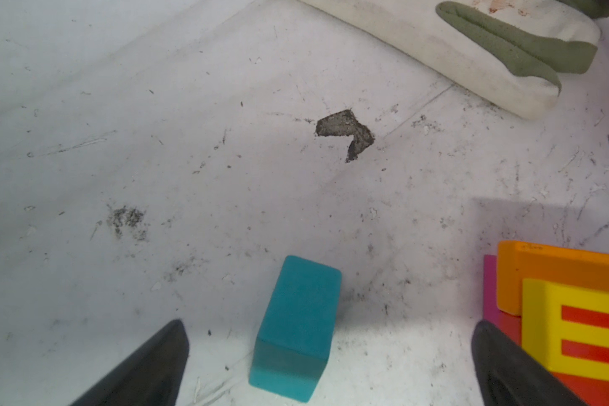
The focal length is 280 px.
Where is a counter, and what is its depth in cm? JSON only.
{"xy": [155, 147], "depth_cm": 15.3}
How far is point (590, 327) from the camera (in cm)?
10.4
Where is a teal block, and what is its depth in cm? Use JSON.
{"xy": [296, 328], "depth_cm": 11.8}
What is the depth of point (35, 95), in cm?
15.5
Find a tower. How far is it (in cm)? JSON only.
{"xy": [583, 322], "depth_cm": 10.4}
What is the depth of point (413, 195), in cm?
15.4
